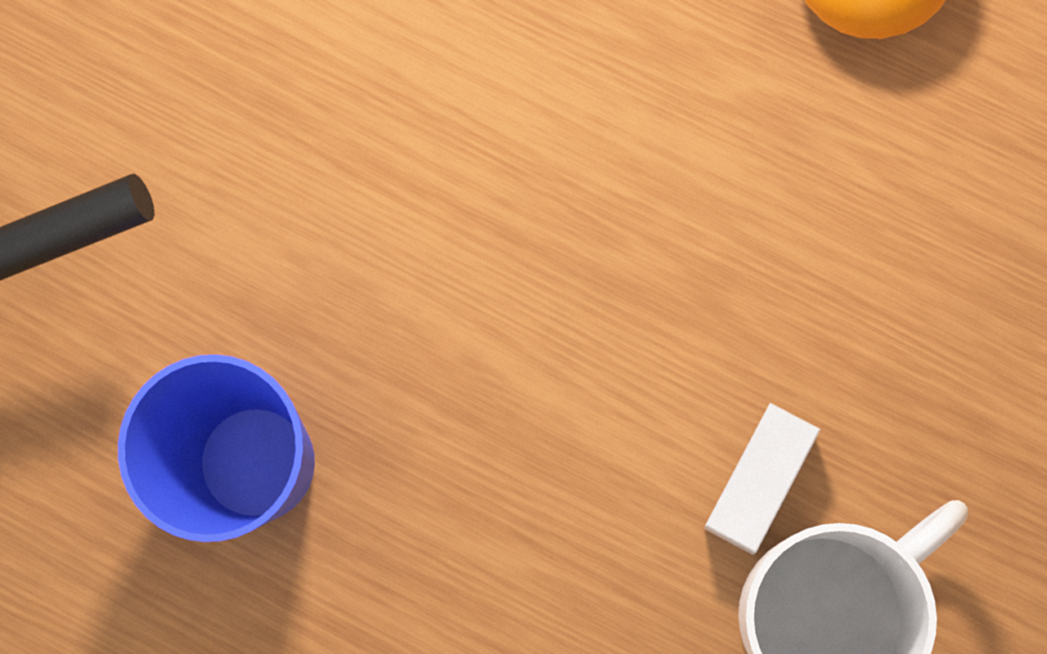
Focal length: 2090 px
**What's the camera's distance to the box seen at (761,479), in m?**
0.932 m

**Check whether the distance from the camera to pixel (738,530) exceeds 1.4 m. (yes/no)**
no

**Distance of pixel (159,405) from the lens, in m?**
0.916 m

